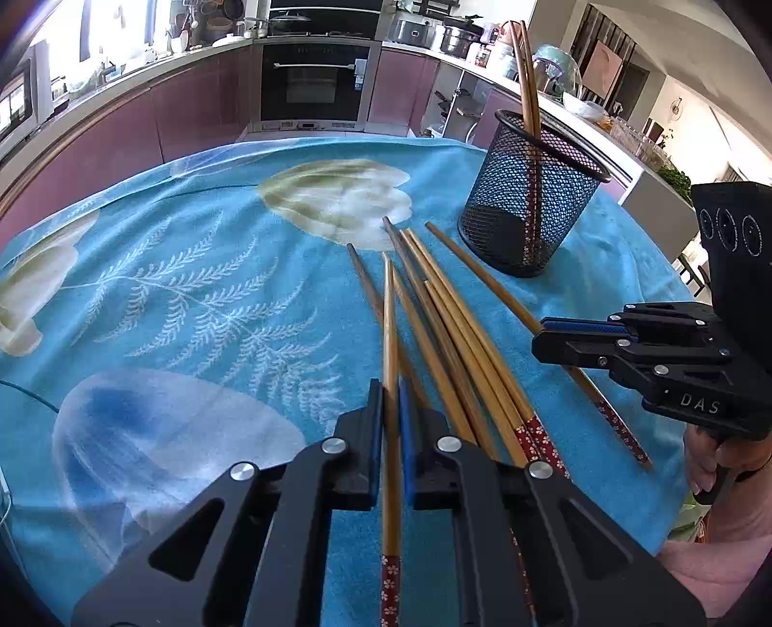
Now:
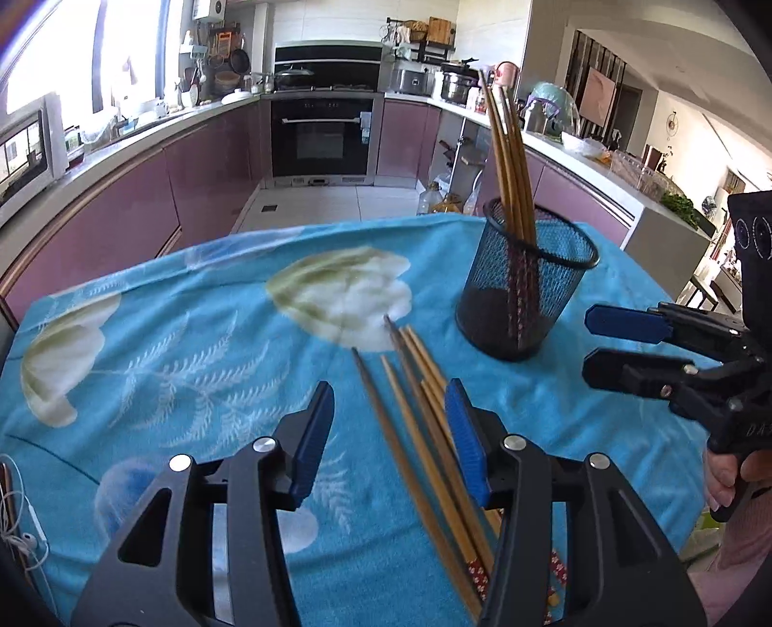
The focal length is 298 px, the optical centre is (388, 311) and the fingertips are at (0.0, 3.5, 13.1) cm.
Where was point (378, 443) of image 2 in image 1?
[377, 345]
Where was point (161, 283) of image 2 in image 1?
[143, 194]
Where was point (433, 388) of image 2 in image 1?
[438, 290]
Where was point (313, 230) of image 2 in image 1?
[309, 141]
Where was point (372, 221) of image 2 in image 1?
[371, 137]
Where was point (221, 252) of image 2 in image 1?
[209, 161]
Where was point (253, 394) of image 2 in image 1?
[235, 291]
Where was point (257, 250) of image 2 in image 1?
[248, 157]
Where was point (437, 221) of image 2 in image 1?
[439, 144]
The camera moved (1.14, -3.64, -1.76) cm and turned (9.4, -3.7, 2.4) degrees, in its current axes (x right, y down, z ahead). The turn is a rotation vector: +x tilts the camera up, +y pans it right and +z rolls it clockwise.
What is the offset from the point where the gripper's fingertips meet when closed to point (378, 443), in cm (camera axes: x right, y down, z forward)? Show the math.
In image 1: (377, 345)
Lens distortion: too large to triangulate
Depth ≈ 16.3 cm
Right of the camera ≈ -0.6 cm
Down from the camera ≈ 7.8 cm
Offset = (right, down, depth) - fingertips = (-0.6, 7.8, 16.3) - (0.0, 3.5, 13.1) = (-0.6, 4.3, 3.2) cm
Between the fingers? no
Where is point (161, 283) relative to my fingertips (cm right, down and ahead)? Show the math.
In image 1: (143, 194)
Lens distortion: too large to triangulate
Depth ≈ 22.4 cm
Right of the camera ≈ -21.9 cm
Down from the camera ≈ -2.7 cm
Offset = (right, down, depth) - fingertips = (-21.9, -2.7, 22.4) - (0.0, 3.5, 13.1) = (-21.9, -6.2, 9.3) cm
Between the fingers? no
